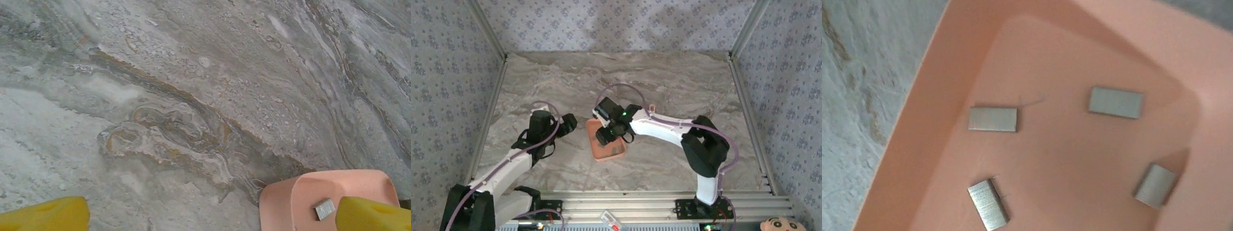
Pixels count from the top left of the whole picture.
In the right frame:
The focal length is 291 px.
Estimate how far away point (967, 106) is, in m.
0.157
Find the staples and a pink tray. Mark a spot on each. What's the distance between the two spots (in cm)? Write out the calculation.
Staples: pixel (988, 204), depth ≈ 15.4 cm
Pink tray: pixel (900, 152), depth ≈ 12.7 cm
Offset in the image plane ≈ 4.5 cm
Depth offset = 15.4 - 12.7 = 2.7 cm
Total distance = √(offset in the image plane² + depth offset²) = √(4.5² + 2.7²) = 5.2 cm
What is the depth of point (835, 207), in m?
0.172
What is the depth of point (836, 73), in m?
0.168
